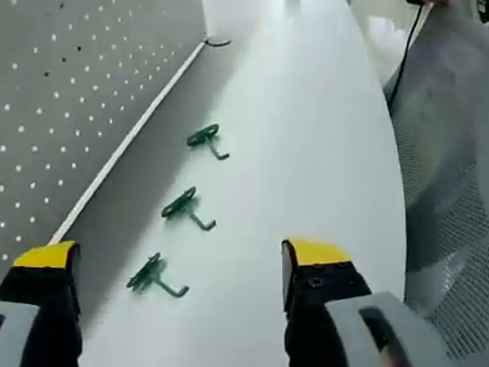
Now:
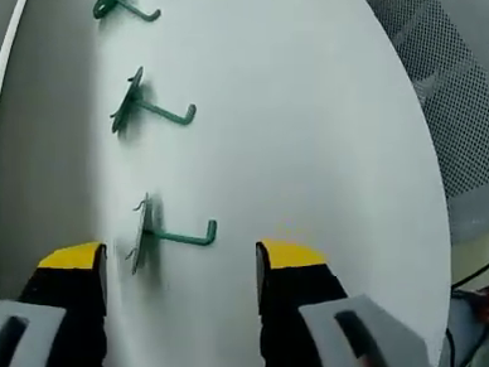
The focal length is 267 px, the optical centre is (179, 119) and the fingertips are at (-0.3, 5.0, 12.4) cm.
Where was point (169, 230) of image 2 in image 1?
[161, 279]
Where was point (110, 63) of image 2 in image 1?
[179, 184]
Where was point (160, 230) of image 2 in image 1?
[156, 276]
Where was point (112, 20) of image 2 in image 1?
[198, 151]
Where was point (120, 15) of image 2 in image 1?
[204, 149]
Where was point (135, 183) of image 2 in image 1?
[159, 249]
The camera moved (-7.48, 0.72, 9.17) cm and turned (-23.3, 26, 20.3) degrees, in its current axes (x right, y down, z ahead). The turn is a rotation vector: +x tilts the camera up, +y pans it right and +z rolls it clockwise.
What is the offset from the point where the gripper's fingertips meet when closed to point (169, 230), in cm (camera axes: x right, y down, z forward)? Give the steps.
Match in image 1: (161, 279)
Lens distortion: too large to triangulate
Estimated depth ~ 14.1 cm
Right of the camera ~ -0.5 cm
Down from the camera ~ 6.2 cm
Offset = (right, down, depth) - fingertips = (-0.5, 6.2, 14.1) - (-0.3, 5.0, 12.4) = (-0.2, 1.2, 1.7) cm
Between the fingers? no
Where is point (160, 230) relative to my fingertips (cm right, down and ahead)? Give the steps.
Match in image 1: (156, 276)
Lens distortion: too large to triangulate
Estimated depth ~ 14.0 cm
Right of the camera ~ -1.0 cm
Down from the camera ~ 6.2 cm
Offset = (right, down, depth) - fingertips = (-1.0, 6.2, 14.0) - (-0.3, 5.0, 12.4) = (-0.7, 1.2, 1.6) cm
Between the fingers? no
